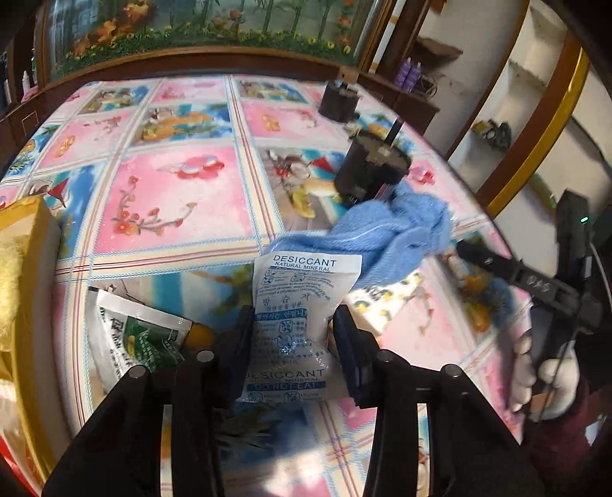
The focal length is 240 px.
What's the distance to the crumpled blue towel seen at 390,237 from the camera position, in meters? Roughly 0.154 meters.
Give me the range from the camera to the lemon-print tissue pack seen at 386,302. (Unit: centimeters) Roughly 14.0 centimeters.
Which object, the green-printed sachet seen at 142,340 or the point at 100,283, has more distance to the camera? The point at 100,283.
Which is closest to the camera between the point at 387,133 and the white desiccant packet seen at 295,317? The white desiccant packet seen at 295,317.
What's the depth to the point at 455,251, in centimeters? Roughly 23.2 centimeters.
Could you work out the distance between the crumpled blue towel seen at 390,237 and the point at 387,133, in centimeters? Roughly 30.3 centimeters.
